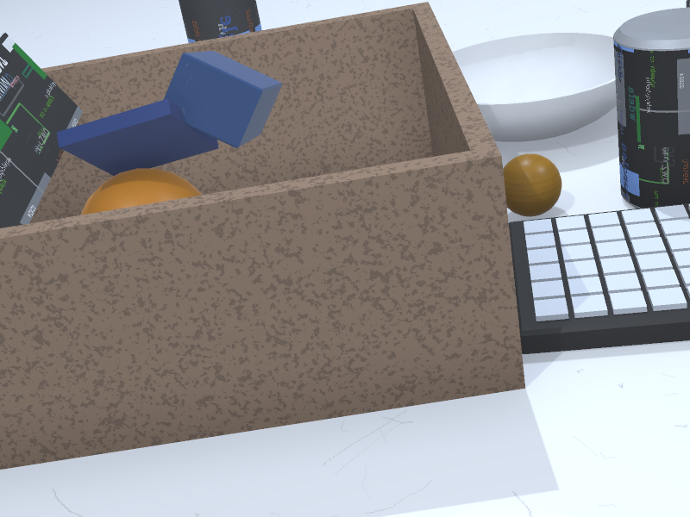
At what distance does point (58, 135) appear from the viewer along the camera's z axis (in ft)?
1.84

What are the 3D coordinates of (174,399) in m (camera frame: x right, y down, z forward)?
(-0.081, 0.067, 0.484)

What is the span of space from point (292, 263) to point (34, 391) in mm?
139

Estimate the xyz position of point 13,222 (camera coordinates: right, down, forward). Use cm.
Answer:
(-17.2, -1.9, 52.9)

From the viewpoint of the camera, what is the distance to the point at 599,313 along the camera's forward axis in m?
0.51

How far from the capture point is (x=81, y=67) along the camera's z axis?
0.70m

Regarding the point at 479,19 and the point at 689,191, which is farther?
the point at 479,19

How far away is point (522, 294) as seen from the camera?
1.768ft

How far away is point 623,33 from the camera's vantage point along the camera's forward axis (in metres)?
0.60

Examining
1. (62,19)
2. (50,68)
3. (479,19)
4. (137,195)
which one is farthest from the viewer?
(62,19)

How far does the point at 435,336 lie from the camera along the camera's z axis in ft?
1.55

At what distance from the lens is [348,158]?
2.427 ft

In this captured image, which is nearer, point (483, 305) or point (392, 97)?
point (483, 305)

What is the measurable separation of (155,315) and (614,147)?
0.40 meters

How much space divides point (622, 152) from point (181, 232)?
308 millimetres

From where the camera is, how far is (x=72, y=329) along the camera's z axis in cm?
46.5

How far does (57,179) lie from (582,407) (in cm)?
43.7
